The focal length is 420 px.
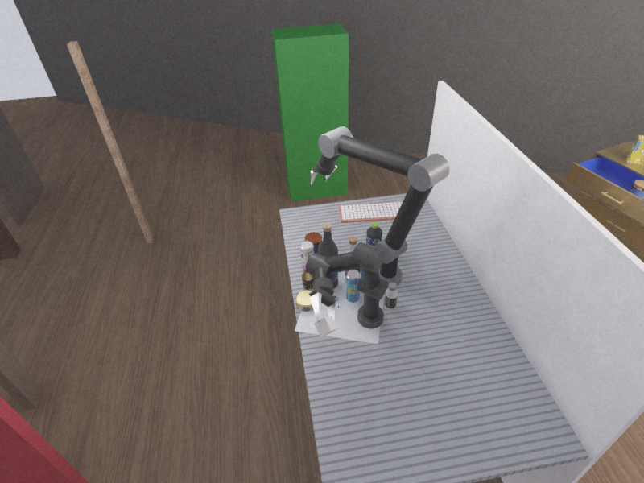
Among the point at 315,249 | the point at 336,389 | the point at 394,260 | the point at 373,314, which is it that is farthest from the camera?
the point at 315,249

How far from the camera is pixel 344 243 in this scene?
190.8 cm

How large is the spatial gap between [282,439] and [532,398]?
43.88 inches

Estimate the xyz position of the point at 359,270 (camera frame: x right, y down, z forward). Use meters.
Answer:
(0.148, 0.113, 1.658)

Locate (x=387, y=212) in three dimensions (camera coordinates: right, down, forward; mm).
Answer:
(321, -144, 2052)

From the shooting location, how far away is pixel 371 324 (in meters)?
1.518

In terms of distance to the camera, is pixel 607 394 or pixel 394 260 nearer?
pixel 607 394

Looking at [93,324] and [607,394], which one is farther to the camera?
[93,324]

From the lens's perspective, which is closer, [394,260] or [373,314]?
[373,314]

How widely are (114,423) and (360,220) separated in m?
1.523

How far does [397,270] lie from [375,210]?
0.448 metres

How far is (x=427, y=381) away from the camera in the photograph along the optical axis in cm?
137.4

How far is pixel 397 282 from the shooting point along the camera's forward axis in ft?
5.509

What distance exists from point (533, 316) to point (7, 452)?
1.838 m

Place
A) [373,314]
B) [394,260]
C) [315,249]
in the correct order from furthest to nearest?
[315,249]
[394,260]
[373,314]

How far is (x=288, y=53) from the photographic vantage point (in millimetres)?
2622

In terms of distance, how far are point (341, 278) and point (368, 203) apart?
550 millimetres

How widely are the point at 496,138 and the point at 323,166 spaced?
24.78 inches

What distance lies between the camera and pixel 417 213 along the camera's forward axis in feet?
4.636

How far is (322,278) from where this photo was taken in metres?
1.314

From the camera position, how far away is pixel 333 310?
1284mm

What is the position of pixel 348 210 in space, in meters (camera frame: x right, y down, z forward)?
(0.129, -0.153, 2.070)

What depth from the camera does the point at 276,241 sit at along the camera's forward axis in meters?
2.973
